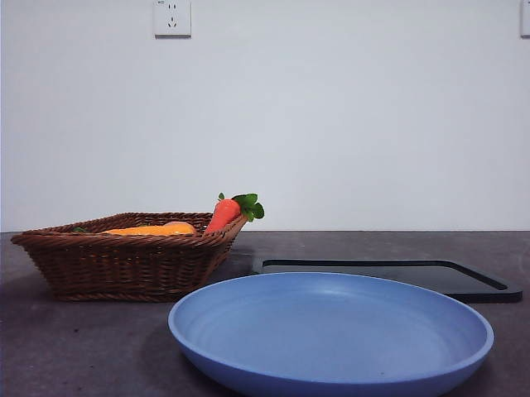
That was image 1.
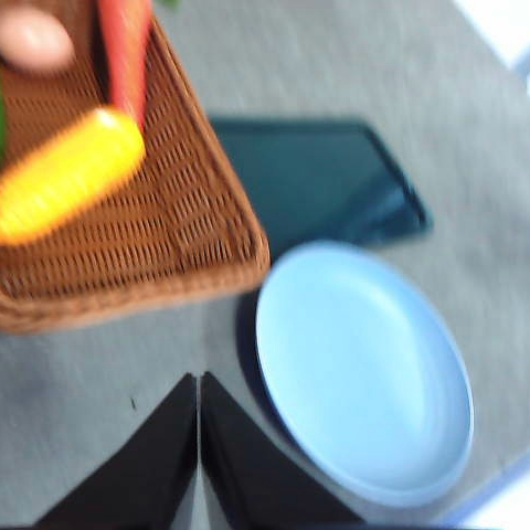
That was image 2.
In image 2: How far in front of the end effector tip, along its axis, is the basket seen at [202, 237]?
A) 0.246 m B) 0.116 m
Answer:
A) 0.246 m
